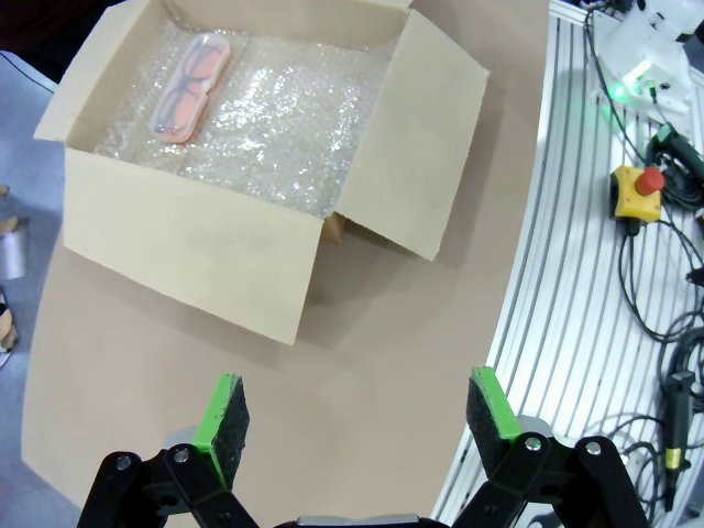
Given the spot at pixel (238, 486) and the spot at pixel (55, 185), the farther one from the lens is the spot at pixel (55, 185).
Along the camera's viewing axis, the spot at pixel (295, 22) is 43.4 cm out.
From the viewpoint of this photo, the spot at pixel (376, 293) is 42.0 cm away.
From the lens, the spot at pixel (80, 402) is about 43.1 cm away.
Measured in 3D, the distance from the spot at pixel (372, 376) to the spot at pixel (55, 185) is 187.7 cm.
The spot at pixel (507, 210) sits 42.0 cm from the camera.
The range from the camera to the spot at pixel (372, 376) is 40.8 cm.
